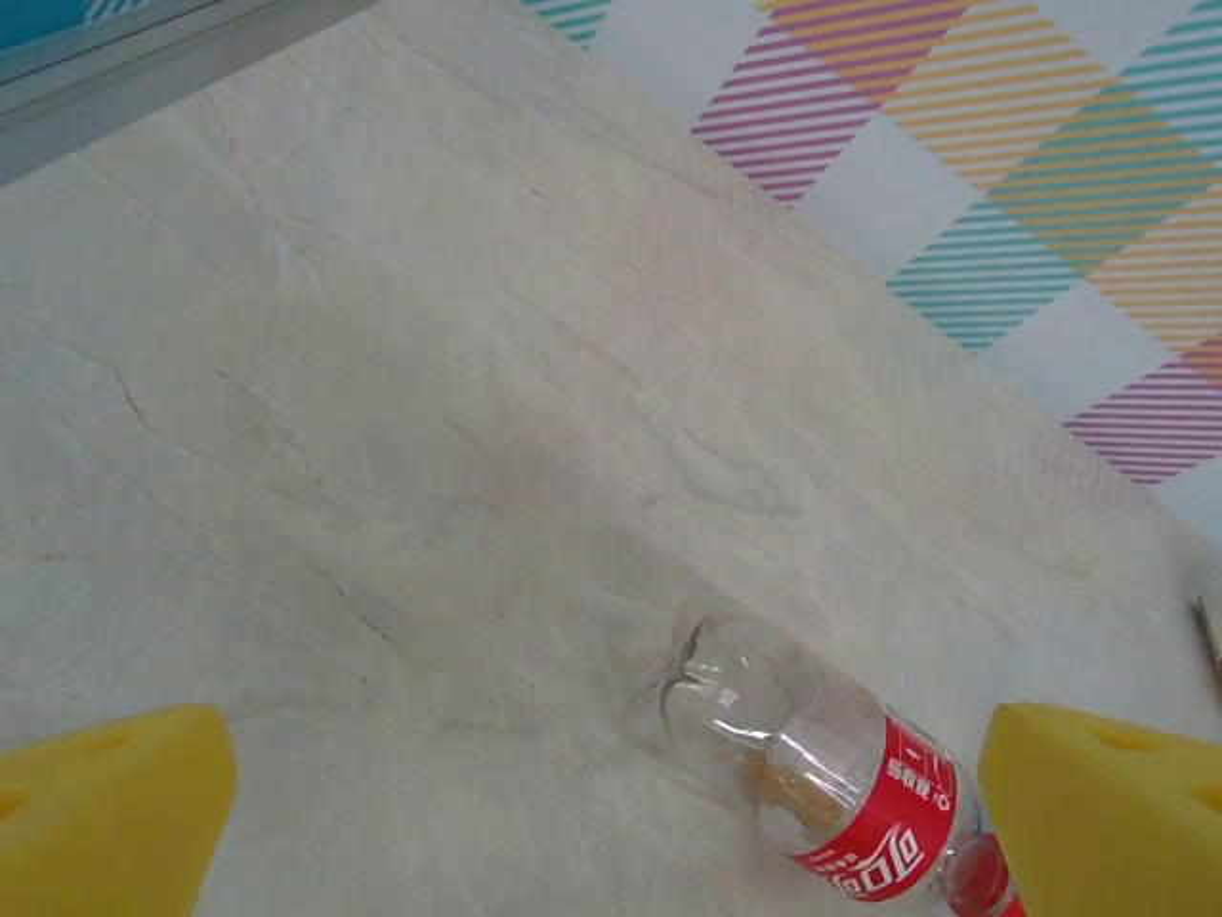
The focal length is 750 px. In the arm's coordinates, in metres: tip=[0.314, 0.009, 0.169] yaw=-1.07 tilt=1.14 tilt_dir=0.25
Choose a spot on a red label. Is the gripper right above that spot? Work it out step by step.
Red label: at (898, 835)
Where the gripper would land: (331, 879)
Gap right in the image ≈ 0.153 m
Gap up in the image ≈ 0.014 m
Image right, in the arm's axes = (cos(yaw), sin(yaw)) = (cos(-1.07), sin(-1.07)) = (0.480, -0.877)
Image up, in the arm's axes = (-sin(yaw), cos(yaw)) = (0.877, 0.480)
Move = gap right × image right + gap up × image up = 0.153 × (0.480, -0.877) + 0.014 × (0.877, 0.480) = (0.086, -0.127) m
Goal = tip + move = (0.314, 0.009) + (0.086, -0.127) = (0.400, -0.118) m
Length of the move = √(0.086² + (-0.127)²) = 0.153 m
Lined up (within 0.02 m)? 0.153 ≥ 0.02, so no
